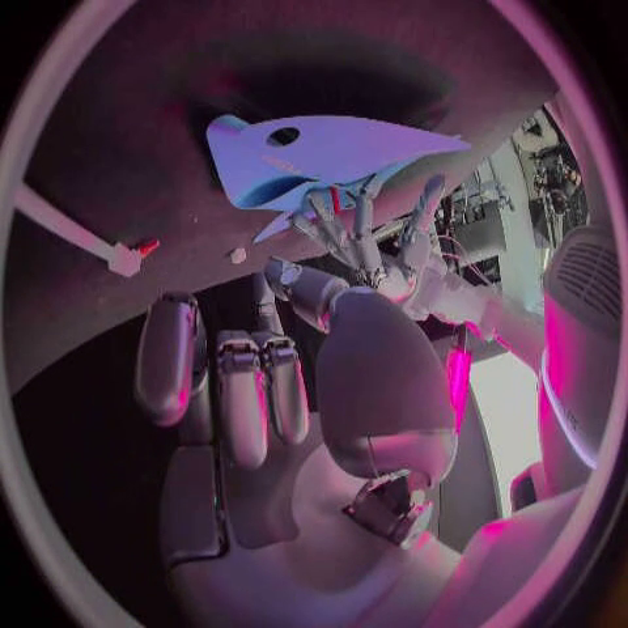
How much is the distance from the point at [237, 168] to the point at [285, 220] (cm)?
about 14.2 cm
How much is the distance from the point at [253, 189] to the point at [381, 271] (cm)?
about 17.1 cm
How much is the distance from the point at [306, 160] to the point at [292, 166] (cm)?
about 1.2 cm
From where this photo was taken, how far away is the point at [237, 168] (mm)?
about 90 mm
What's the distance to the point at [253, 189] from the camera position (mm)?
about 120 mm
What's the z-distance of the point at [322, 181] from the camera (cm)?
about 15.9 cm
